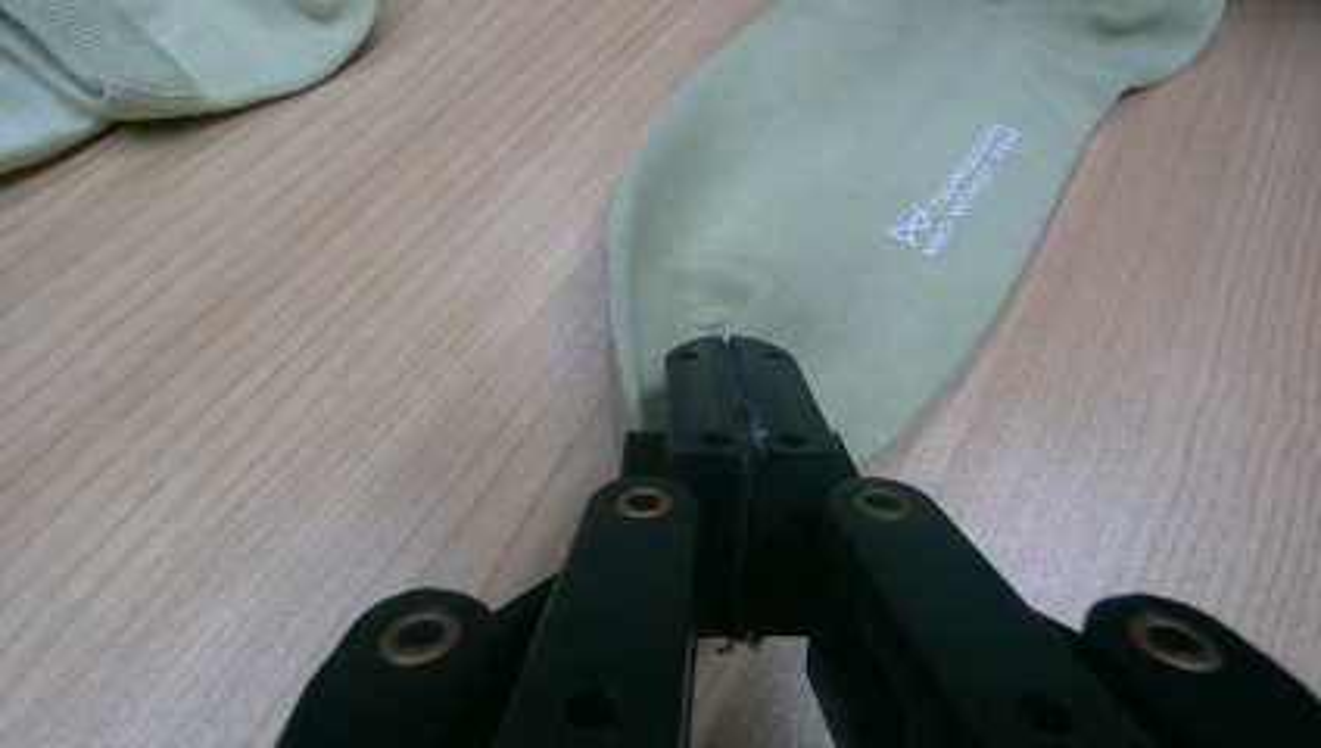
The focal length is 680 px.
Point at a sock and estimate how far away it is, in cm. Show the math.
Pixel: (842, 185)
Endpoints: (716, 55), (1012, 279)
Apparent span = √((1012 - 716)² + (279 - 55)²) = 371 px
Physical span ≈ 7.6 cm
Distance = focal length · physical span / apparent span = 680 · 7.6 / 371 = 13.9 cm
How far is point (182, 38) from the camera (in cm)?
15.1
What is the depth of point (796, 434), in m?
0.077
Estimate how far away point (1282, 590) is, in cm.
10.2
